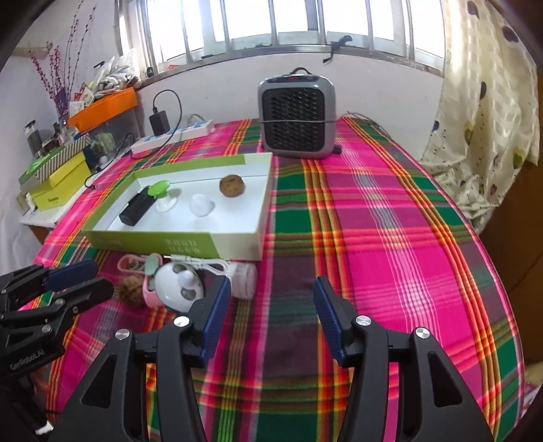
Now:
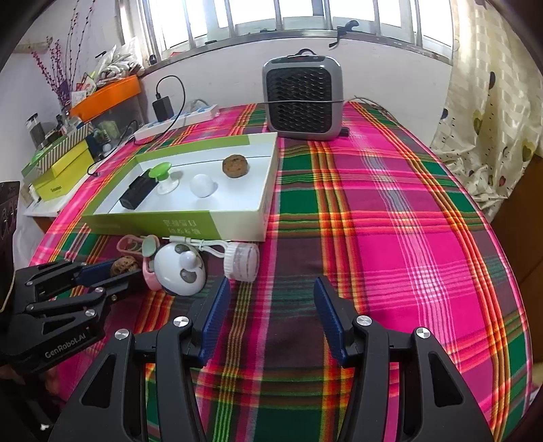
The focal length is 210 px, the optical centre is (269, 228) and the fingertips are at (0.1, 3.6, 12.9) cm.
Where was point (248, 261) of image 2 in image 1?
[246, 280]
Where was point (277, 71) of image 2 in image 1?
[272, 91]
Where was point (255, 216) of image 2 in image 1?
[252, 237]
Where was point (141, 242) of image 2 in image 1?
[142, 262]
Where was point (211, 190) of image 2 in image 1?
[209, 209]
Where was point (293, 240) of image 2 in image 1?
[288, 258]
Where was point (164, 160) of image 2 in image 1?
[162, 177]
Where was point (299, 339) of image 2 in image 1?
[295, 349]
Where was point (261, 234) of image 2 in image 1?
[258, 253]
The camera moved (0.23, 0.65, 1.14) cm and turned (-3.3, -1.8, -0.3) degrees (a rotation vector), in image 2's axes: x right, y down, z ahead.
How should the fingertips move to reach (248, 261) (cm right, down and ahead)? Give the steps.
In image 1: (246, 280)
Lens distortion: small
Corrected for the turn = (246, 280) rotated by (3.3, 1.8, 0.3) degrees = (253, 267)
Shift in y = 267 - 261 = 6 px, too small to triangulate
Depth: about 13.3 cm
Right of the camera = (x - centre x) * depth / focal length = (248 - 269) * 13.3 / 210 = -1.3 cm
Down from the camera = (y - centre y) * depth / focal length = (261 - 228) * 13.3 / 210 = 2.1 cm
From the fingertips = (right, down, depth) - fingertips = (-1.3, 2.1, 13.3) - (0.1, 3.6, 12.9) = (-1.4, -1.5, 0.4) cm
Would the fingertips close on that exact spot? maybe
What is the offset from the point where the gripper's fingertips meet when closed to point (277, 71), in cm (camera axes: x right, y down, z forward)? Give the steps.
In image 1: (272, 91)
Lens distortion: too large to triangulate
Depth: about 22.8 cm
Right of the camera: about 1.0 cm
Down from the camera: about -21.4 cm
From the fingertips = (right, down, depth) - fingertips = (1.0, -21.4, 22.8) - (0.1, 3.6, 12.9) = (0.9, -25.0, 9.9) cm
Would the fingertips close on that exact spot? no
